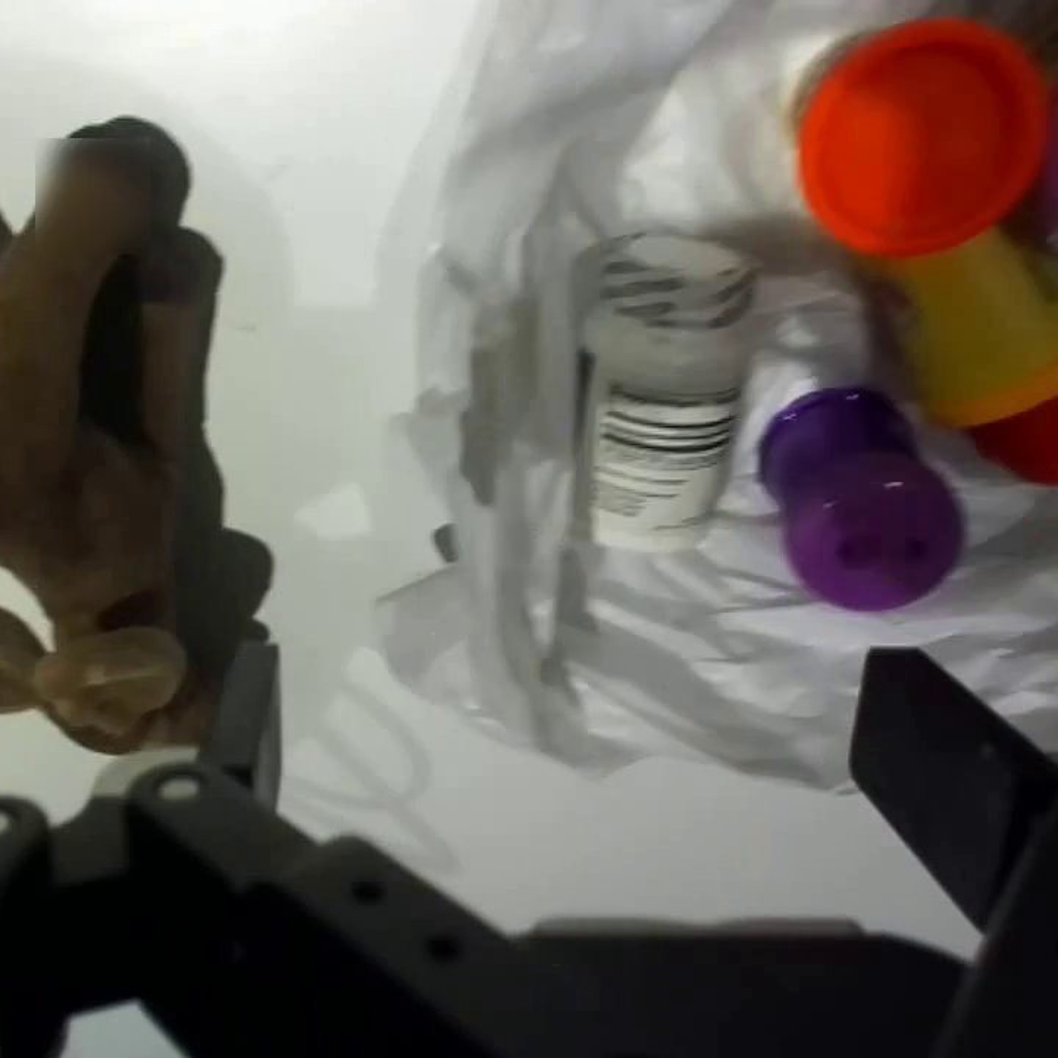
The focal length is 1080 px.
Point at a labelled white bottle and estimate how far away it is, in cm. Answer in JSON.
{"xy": [667, 343], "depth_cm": 27.8}
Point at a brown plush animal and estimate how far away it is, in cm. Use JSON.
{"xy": [28, 475], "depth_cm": 28.6}
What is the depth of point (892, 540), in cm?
28.5
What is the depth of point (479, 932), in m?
0.09
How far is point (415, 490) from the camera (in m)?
0.37
